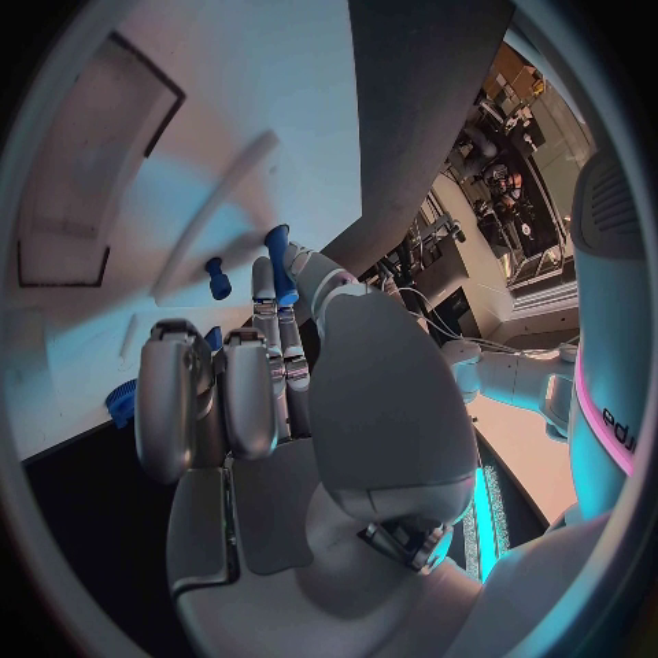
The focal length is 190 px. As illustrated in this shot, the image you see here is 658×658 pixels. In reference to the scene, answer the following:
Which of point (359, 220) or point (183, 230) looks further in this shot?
point (359, 220)

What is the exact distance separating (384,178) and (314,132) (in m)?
0.122

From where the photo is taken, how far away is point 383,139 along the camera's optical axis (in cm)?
11.2

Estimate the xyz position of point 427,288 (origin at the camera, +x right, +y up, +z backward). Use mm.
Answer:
(811, 254, -1327)

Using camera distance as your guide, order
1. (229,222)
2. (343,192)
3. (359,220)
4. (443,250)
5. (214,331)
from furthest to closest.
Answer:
(443,250)
(359,220)
(214,331)
(343,192)
(229,222)

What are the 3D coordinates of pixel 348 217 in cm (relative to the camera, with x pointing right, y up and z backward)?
(2.7, 9.9, -19.0)

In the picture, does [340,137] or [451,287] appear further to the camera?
[451,287]

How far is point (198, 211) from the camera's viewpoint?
0.235ft

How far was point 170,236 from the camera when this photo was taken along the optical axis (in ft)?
0.228

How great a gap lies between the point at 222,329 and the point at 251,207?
0.151m

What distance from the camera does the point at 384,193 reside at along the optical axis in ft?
0.656

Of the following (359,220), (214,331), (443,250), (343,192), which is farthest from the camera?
(443,250)

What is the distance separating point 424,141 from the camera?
0.461 feet

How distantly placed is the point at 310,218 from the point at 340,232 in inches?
2.93

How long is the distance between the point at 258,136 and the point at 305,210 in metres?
0.070

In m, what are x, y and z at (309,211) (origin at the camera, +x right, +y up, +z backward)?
(-0.012, 0.074, -0.135)

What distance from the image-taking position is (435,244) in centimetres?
127.2

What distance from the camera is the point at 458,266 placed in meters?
1.230

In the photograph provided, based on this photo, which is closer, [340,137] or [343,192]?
[340,137]

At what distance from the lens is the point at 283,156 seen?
0.258ft

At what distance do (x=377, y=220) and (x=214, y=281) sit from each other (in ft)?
0.810

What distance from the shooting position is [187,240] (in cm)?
7.8

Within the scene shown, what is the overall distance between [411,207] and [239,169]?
0.351m
